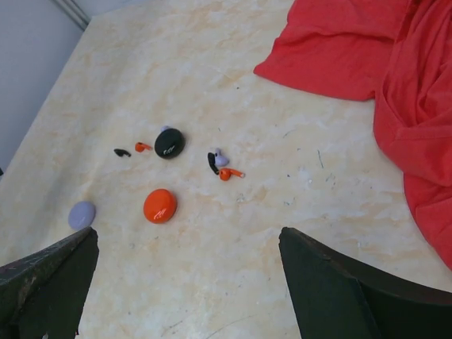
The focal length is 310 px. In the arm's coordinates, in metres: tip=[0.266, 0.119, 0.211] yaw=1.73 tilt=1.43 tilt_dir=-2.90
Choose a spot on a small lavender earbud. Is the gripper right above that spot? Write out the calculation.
Small lavender earbud: pixel (222, 161)
Where the gripper would land: (296, 305)
Gap right in the image ~ -0.063 m
Gap up in the image ~ 0.183 m
Image right, in the arm's axes = (cos(yaw), sin(yaw)) = (cos(1.73), sin(1.73)) = (-0.159, 0.987)
Image up, in the arm's axes = (-sin(yaw), cos(yaw)) = (-0.987, -0.159)
Move = gap right * image right + gap up * image up = -0.063 * (-0.159, 0.987) + 0.183 * (-0.987, -0.159) = (-0.171, -0.091) m
New position = tip + move = (0.266, 0.119) + (-0.171, -0.091) = (0.095, 0.028) m
Distance to move = sqrt((-0.171)**2 + (-0.091)**2) = 0.194 m
Lined up (within 0.02 m)? 0.194 >= 0.02, so no
